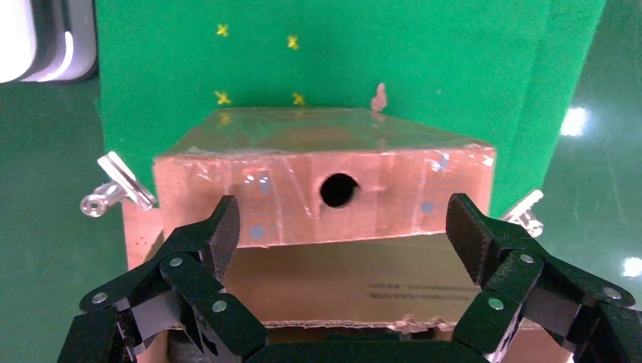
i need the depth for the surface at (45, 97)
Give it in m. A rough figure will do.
about 0.35 m
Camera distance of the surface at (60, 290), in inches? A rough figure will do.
about 17 in
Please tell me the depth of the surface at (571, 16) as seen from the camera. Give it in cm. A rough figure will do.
about 39 cm
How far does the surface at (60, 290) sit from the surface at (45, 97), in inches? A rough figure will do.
about 10 in
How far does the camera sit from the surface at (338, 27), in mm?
about 365 mm
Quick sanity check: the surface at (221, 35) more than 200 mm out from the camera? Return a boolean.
true
